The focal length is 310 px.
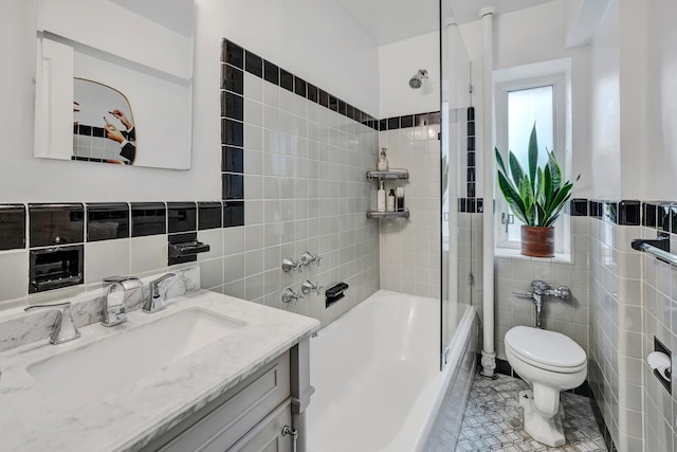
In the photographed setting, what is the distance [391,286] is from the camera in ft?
8.43

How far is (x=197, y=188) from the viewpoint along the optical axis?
117 centimetres

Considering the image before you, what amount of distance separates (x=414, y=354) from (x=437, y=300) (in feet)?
1.42

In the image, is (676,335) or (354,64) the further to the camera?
(354,64)

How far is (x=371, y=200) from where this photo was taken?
2.45m

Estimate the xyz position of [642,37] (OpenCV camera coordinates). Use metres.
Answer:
(1.26, -0.78, 1.29)

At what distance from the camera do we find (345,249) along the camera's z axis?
6.92ft

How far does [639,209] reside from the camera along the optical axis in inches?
51.1

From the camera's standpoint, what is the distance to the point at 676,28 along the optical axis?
105cm

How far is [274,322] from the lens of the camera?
86cm

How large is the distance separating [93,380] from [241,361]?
38cm

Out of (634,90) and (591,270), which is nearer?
(634,90)

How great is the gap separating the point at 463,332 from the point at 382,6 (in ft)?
6.99

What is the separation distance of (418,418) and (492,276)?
1321 millimetres

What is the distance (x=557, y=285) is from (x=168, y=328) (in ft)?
7.52

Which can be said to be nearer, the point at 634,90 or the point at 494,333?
the point at 634,90

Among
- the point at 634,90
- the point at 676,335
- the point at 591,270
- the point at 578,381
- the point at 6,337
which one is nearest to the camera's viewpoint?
the point at 6,337

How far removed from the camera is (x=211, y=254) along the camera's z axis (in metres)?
1.22

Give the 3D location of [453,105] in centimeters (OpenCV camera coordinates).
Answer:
(62, -65, 169)

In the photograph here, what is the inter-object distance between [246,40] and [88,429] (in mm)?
1429

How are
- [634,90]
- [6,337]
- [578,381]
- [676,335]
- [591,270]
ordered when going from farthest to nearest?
[591,270]
[578,381]
[634,90]
[676,335]
[6,337]

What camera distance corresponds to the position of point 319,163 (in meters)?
1.83

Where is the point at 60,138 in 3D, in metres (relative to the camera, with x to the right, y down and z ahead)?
(-0.74, -0.23, 0.83)
